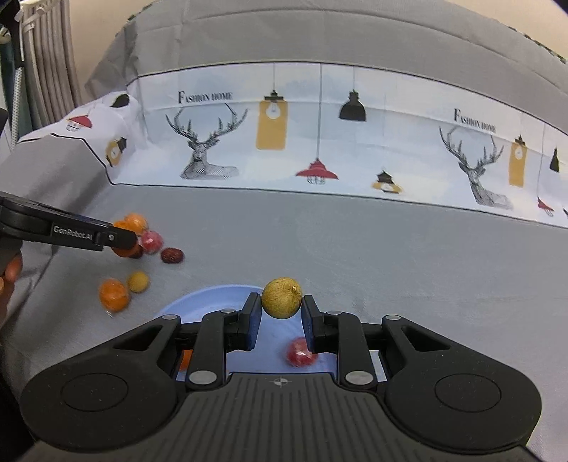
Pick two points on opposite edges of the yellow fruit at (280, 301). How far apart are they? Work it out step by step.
Real size ≈ 2.4 cm
Edge pixels: (275, 318), (288, 277)
Apparent size = sqrt((288 - 275)^2 + (318 - 277)^2) = 43 px
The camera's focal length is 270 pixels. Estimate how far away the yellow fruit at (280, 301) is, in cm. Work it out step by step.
Distance = focal length * real size / apparent size = 270 * 2.4 / 43 = 15.1 cm
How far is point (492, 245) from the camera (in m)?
0.351
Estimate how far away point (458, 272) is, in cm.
31.6
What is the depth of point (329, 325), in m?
0.103
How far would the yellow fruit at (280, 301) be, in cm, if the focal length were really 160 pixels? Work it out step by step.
Distance = focal length * real size / apparent size = 160 * 2.4 / 43 = 8.9 cm
